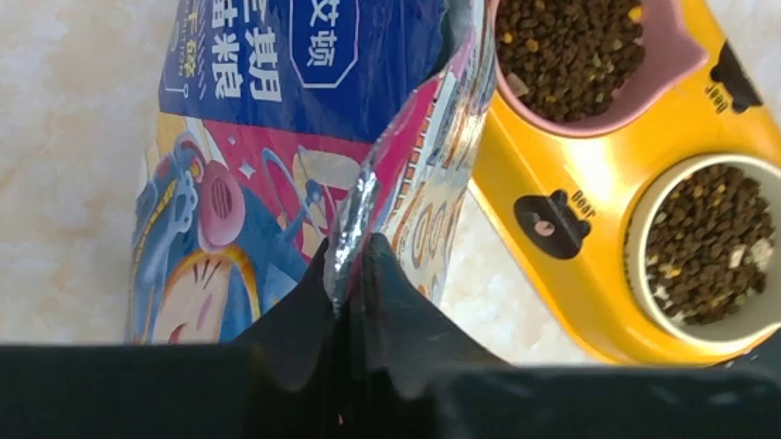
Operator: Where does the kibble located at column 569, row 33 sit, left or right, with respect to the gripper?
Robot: Hmm, right.
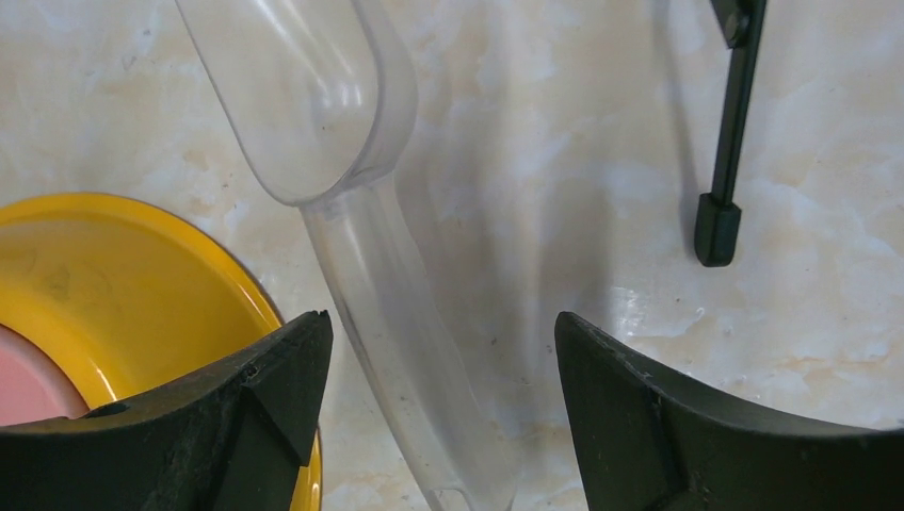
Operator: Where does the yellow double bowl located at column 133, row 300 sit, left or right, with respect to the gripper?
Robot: Hmm, left.
